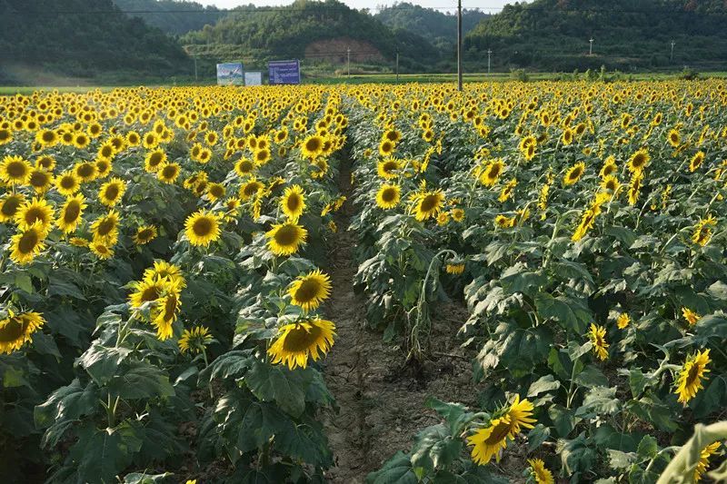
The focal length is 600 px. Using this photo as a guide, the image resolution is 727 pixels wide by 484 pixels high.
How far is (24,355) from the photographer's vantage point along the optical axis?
3348 mm

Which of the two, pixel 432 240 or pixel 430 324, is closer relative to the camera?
pixel 430 324

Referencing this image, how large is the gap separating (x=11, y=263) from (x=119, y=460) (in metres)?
1.97

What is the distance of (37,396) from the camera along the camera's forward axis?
11.3 feet

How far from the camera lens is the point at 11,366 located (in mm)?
3172

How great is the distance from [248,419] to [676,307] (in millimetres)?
3191

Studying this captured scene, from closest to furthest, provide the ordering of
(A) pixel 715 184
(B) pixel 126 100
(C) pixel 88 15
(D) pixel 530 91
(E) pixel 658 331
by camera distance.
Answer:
1. (E) pixel 658 331
2. (A) pixel 715 184
3. (B) pixel 126 100
4. (D) pixel 530 91
5. (C) pixel 88 15

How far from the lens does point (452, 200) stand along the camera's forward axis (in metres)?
6.42

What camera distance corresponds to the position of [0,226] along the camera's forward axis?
451 centimetres

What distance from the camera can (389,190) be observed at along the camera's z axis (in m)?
5.69

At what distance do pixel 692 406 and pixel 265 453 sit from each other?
2409 millimetres

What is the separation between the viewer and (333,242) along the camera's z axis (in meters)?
8.45

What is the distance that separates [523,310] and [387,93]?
19.2 metres

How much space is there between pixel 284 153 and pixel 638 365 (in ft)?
21.1

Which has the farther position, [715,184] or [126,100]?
[126,100]

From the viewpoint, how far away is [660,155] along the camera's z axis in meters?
9.84

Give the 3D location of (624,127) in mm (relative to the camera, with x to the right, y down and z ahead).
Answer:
(4976, -2181, 11367)

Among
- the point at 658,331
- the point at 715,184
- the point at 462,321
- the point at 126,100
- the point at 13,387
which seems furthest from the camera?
the point at 126,100

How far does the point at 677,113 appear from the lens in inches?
590

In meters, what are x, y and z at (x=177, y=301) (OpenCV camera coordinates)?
(-0.93, 0.30, 2.99)

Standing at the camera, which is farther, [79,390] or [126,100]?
[126,100]

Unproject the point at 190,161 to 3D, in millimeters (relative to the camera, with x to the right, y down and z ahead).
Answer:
(-2583, -1207, 8906)

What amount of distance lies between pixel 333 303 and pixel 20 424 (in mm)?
3687
